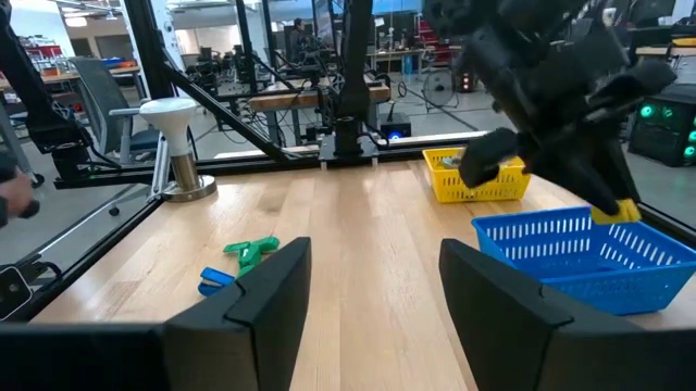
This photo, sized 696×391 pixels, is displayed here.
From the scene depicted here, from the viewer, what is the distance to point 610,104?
0.977 ft

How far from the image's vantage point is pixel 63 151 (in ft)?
2.236

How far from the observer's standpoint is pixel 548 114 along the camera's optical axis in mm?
299

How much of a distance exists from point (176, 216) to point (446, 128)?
2.817m

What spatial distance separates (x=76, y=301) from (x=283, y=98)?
1134mm

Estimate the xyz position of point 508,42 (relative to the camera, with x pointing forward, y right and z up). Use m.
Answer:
(0.325, 0.149, 0.143)

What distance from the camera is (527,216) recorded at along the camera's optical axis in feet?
1.268

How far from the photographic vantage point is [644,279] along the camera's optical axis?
294 millimetres

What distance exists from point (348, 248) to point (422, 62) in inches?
150.55

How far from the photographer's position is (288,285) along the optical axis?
7.9 cm

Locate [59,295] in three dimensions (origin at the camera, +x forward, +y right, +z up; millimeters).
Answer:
(417, -346, -119)

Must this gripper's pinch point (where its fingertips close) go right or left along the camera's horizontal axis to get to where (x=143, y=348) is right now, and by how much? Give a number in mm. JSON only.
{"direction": "left", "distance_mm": 31}

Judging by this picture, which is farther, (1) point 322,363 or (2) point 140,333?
(1) point 322,363

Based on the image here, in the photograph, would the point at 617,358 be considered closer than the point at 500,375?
Yes

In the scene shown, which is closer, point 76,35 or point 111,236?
point 111,236

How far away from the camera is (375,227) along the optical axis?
0.511 m

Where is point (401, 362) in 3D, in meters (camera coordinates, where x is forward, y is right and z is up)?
(0.297, 0.046, -0.140)

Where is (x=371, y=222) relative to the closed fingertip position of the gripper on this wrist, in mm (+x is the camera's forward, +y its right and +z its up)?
(416, 24, -19)

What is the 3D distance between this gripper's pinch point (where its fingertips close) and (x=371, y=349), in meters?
0.235

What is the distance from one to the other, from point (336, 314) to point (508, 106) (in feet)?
0.844

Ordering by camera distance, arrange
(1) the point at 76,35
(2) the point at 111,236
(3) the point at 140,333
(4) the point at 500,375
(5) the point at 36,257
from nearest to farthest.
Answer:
(3) the point at 140,333, (4) the point at 500,375, (5) the point at 36,257, (2) the point at 111,236, (1) the point at 76,35

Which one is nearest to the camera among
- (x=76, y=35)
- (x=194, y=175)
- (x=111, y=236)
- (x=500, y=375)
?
(x=500, y=375)

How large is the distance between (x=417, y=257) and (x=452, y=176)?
6.56 inches

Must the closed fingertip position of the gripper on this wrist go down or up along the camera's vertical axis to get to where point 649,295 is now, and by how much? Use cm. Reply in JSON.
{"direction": "down", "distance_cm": 6.8}

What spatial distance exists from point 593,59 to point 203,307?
32.3 cm

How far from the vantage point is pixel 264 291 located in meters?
0.071

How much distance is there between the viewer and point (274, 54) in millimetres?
2112
